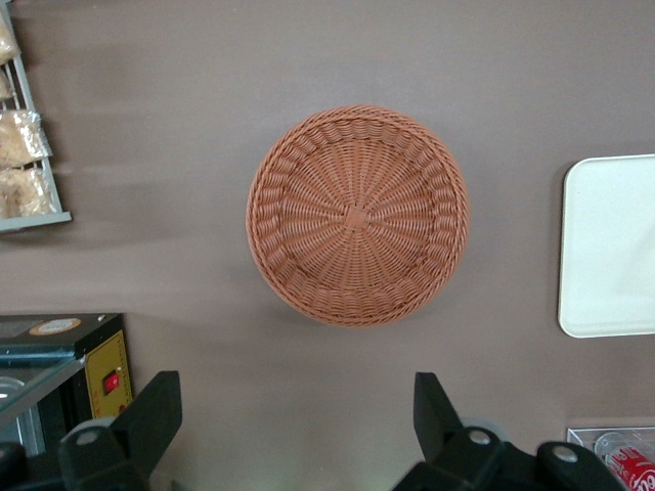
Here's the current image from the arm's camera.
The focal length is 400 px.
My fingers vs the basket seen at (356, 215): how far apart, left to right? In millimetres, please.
Right by 52 millimetres.
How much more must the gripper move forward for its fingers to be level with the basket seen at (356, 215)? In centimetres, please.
41.4 centimetres.
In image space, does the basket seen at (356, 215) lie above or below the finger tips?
Above.
